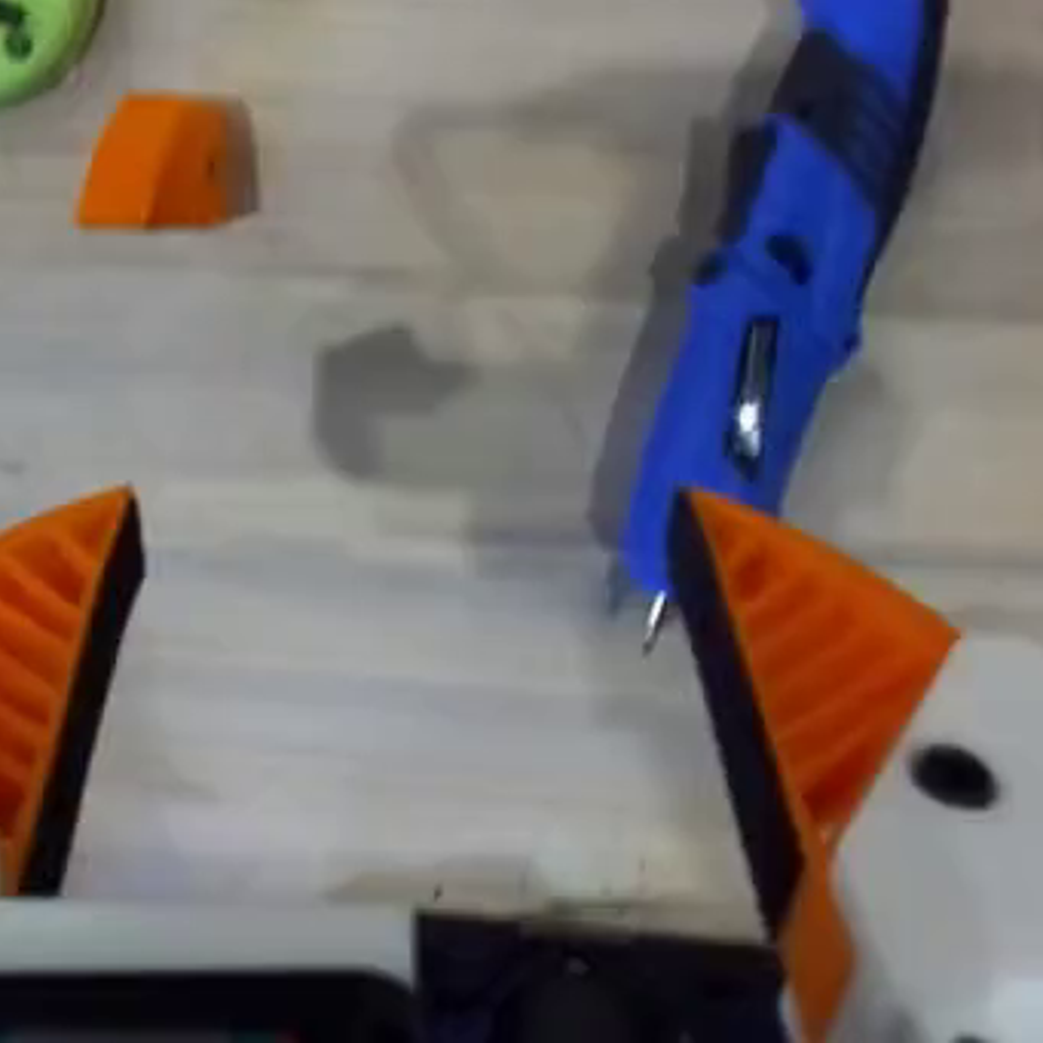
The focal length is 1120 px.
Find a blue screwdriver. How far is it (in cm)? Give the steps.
Pixel: (824, 160)
Edge pixels: (695, 279), (858, 333)
Span in pixels = √((858 − 695)² + (333 − 279)²) = 172 px
Real span ≈ 5.1 cm
Depth = focal length × real span / span in pixels = 1120 × 5.1 / 172 = 33.2 cm
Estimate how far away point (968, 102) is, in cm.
35.1
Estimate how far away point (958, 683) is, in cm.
12.0
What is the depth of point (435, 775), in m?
0.42
